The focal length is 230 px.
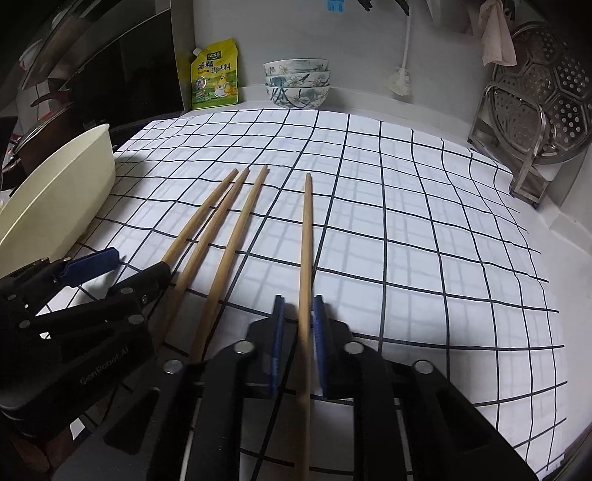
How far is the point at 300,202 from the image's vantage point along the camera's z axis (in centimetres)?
18.8

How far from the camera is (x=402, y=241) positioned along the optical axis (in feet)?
0.531

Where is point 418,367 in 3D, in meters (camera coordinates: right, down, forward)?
(0.042, 0.040, 0.064)

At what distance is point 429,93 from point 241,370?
0.542 metres

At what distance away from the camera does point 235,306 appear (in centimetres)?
12.8

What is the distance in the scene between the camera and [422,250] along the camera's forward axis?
0.513 ft

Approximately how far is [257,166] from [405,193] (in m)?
0.155

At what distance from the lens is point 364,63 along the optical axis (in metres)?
0.325

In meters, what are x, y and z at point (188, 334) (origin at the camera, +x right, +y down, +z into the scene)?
(-0.063, 0.048, 0.115)

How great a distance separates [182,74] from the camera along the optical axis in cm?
35.3

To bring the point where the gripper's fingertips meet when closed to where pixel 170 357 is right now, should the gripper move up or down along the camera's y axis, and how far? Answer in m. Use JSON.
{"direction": "down", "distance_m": 0.023}

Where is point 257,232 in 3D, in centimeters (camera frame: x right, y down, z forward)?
(-3.0, -1.5, 16.6)

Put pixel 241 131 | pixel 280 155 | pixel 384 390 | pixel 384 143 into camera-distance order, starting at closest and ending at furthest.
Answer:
1. pixel 384 390
2. pixel 280 155
3. pixel 384 143
4. pixel 241 131

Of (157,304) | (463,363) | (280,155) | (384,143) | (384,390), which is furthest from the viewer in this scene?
(384,143)

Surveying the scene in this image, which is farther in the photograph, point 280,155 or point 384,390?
point 280,155

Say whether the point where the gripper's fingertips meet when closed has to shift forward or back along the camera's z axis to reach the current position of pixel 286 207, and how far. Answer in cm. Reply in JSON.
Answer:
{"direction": "forward", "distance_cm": 5.4}

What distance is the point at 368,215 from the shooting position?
180 millimetres

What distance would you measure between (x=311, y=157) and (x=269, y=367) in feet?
0.741

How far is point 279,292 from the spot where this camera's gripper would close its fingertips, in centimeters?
1.8

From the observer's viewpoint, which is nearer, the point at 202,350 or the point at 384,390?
the point at 384,390

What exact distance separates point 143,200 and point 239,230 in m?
0.133

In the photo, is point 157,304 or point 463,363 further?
point 157,304

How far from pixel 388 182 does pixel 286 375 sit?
0.650 ft

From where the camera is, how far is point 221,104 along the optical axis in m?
0.422

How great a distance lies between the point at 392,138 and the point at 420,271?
0.215 meters

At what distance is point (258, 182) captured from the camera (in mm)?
203

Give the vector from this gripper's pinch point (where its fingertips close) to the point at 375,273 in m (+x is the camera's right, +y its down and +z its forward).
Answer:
(0.051, -0.022, 0.014)
